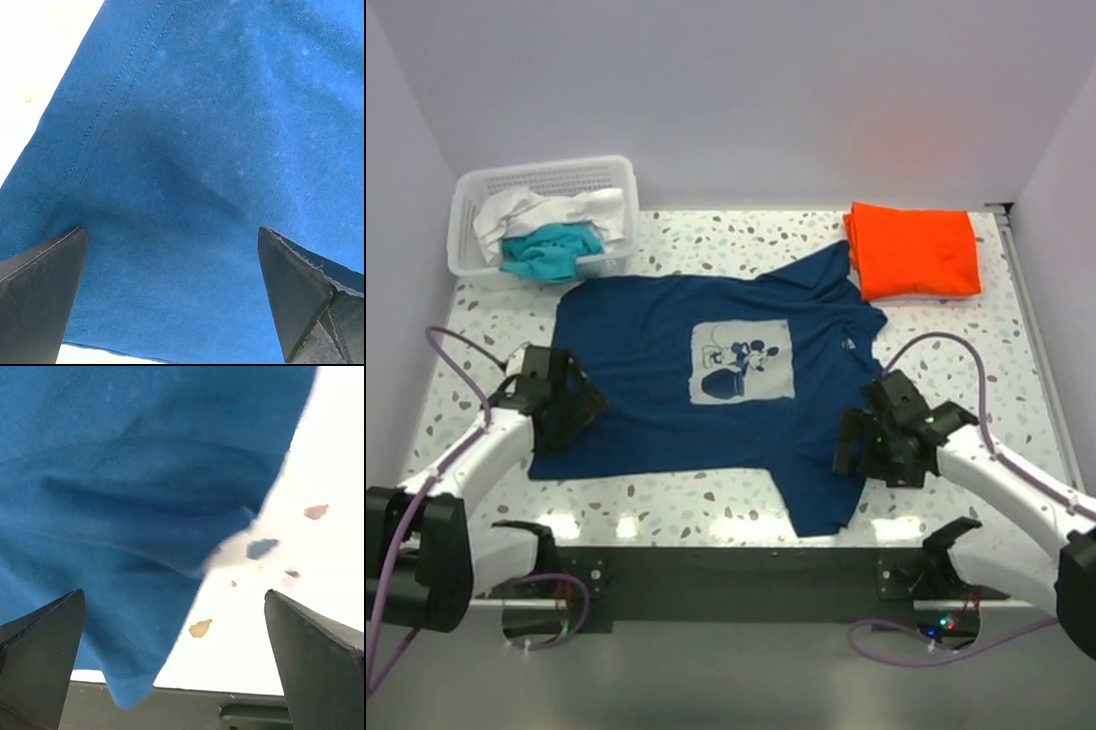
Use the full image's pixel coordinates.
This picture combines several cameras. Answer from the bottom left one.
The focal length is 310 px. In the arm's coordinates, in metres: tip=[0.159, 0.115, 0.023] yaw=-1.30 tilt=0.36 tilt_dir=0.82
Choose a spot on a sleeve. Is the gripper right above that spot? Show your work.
Sleeve: at (99, 524)
Spot straight below the gripper: (179, 580)
Gap right in the picture: about -0.036 m
Gap up in the picture: about 0.032 m
Picture right, in the arm's axes = (cos(yaw), sin(yaw)) = (cos(-1.30), sin(-1.30)) = (0.267, -0.964)
Picture up, in the arm's axes = (-sin(yaw), cos(yaw)) = (0.964, 0.267)
Move = gap right * picture right + gap up * picture up = -0.036 * (0.267, -0.964) + 0.032 * (0.964, 0.267) = (0.021, 0.043) m
Target = tip + move = (0.159, 0.115) + (0.021, 0.043) = (0.180, 0.158) m
Length of the move = sqrt(0.021^2 + 0.043^2) = 0.048 m
Lined up (within 0.02 m)? 0.048 >= 0.02, so no
